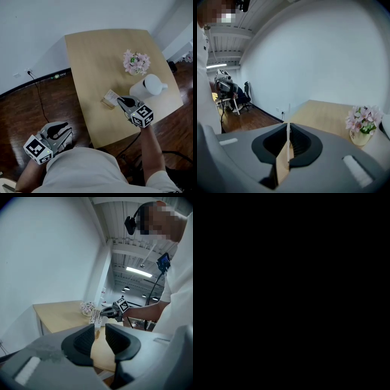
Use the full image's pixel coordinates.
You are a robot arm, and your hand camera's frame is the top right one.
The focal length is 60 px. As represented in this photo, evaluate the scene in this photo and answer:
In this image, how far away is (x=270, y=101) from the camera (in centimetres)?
142.7

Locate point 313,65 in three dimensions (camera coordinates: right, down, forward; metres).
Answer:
(0.255, -0.396, 0.654)

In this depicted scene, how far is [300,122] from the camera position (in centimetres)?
38.6

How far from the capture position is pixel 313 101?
0.725 metres

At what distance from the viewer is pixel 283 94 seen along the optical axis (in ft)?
3.607

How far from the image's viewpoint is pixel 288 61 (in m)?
0.834

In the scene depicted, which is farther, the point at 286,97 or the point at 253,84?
the point at 253,84

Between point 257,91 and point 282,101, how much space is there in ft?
3.830

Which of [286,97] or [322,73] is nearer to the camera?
[322,73]

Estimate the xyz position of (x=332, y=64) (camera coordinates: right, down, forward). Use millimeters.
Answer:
(441, -360, 524)

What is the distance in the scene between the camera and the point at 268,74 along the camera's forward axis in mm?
1207

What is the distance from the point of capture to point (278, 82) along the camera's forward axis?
1090 mm

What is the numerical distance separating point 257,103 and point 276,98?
1.339 metres

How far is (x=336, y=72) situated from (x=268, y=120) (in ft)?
6.144

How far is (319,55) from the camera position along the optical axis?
0.571m

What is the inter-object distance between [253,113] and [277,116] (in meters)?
1.265

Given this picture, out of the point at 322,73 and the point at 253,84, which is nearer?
the point at 322,73
